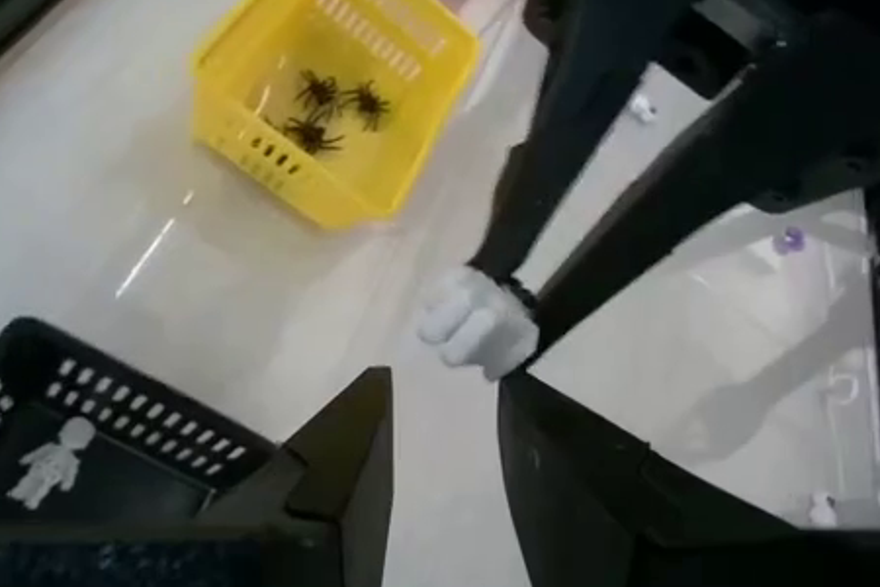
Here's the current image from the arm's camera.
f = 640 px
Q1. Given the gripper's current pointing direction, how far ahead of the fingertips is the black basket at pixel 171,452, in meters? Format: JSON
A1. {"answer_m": 0.120}

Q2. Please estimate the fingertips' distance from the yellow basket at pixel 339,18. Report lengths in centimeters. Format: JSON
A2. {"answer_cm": 33.0}

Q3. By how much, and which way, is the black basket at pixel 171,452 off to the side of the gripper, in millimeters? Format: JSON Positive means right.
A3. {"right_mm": -99}

